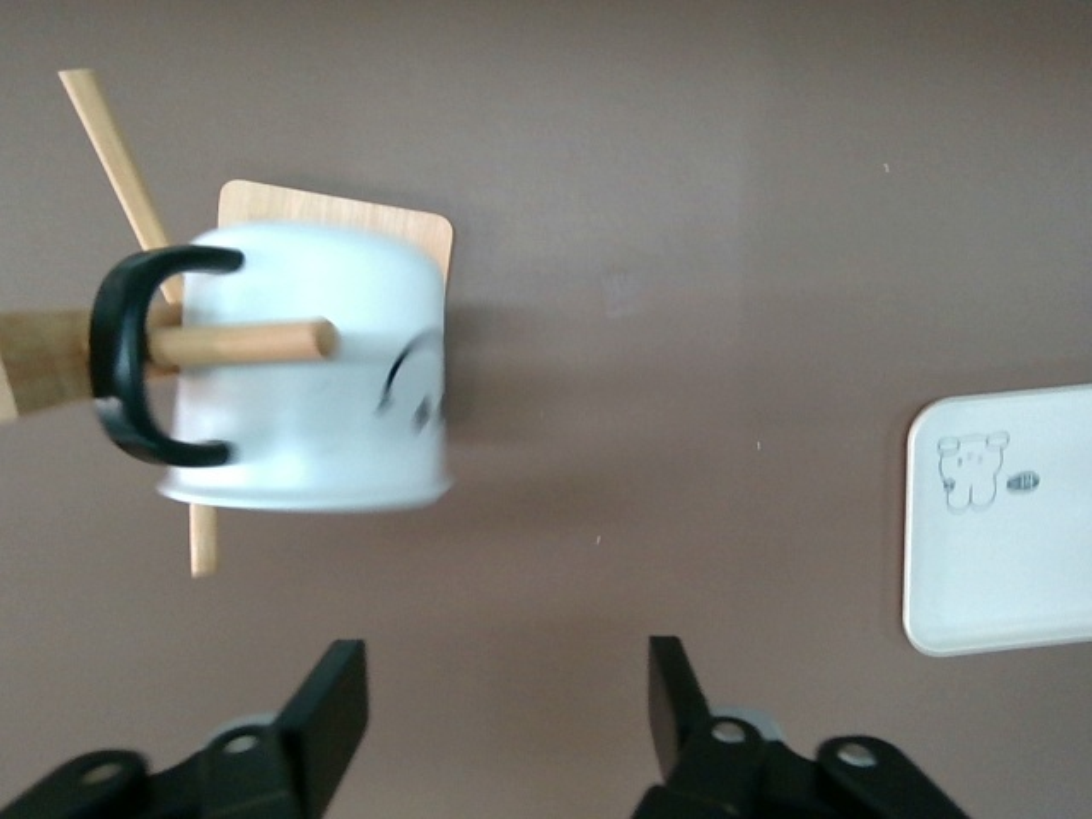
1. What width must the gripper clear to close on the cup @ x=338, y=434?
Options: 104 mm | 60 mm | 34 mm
104 mm
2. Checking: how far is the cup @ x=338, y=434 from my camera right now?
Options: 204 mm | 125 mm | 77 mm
204 mm
